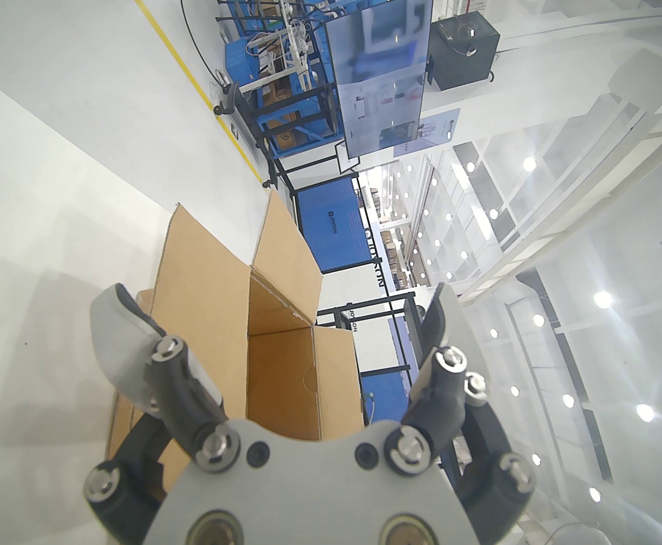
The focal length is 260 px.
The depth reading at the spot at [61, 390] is 0.7 feet.
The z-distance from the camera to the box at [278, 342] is 1.8 feet.
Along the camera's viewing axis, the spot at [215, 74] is 7.4 feet out.
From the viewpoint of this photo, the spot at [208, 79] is 6.9 feet away.
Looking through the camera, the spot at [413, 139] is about 9.7 feet away.
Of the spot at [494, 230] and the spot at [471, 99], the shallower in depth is the spot at [471, 99].
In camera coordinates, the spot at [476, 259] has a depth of 16.8 feet.
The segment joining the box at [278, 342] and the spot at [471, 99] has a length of 12.7 feet.
